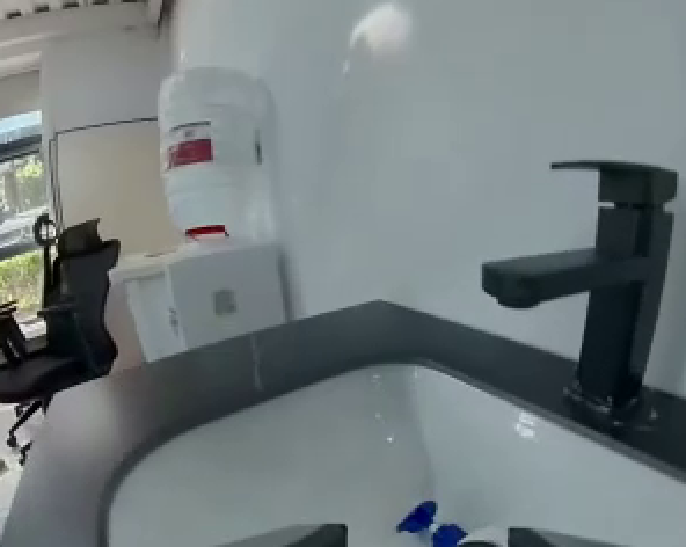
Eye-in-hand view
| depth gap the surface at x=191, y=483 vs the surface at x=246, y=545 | 18 cm. |
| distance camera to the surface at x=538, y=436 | 22 cm. |
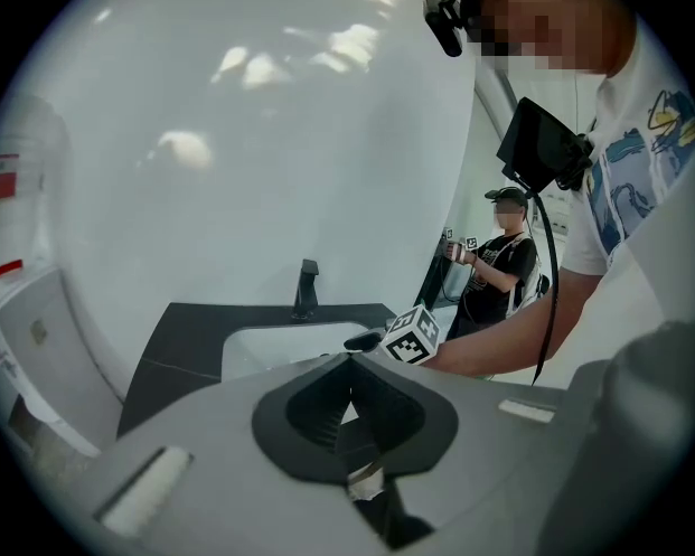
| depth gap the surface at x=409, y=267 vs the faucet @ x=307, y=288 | 34 cm. |
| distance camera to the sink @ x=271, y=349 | 45 cm. |
